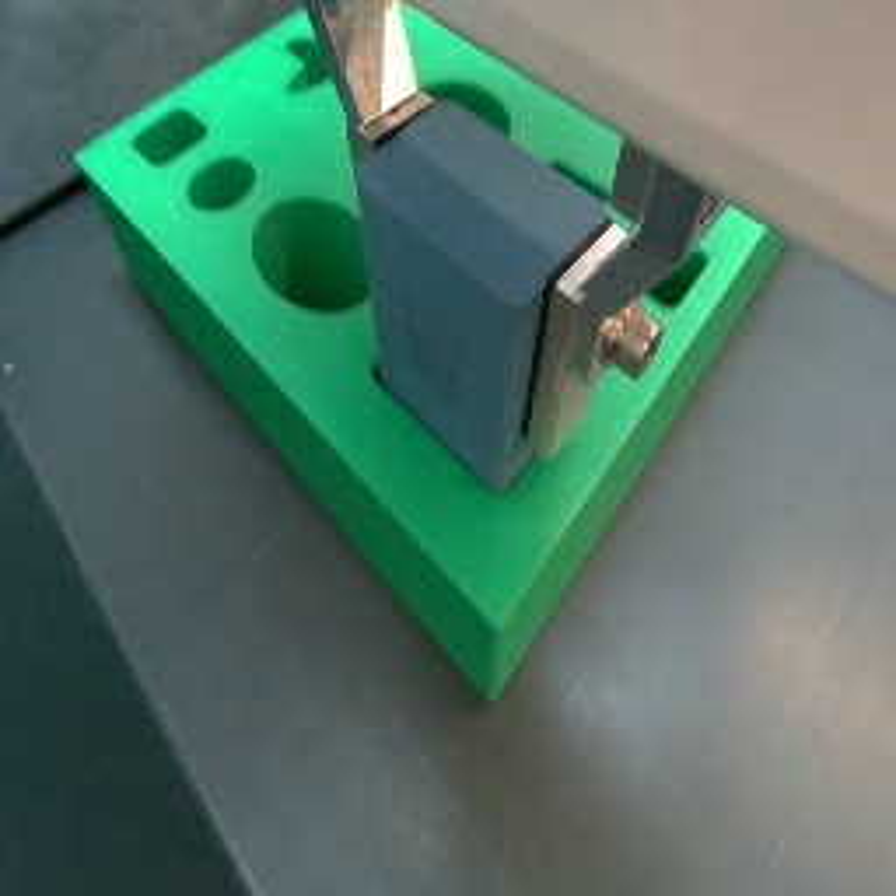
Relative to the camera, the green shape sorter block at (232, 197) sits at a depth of 9.3 inches.
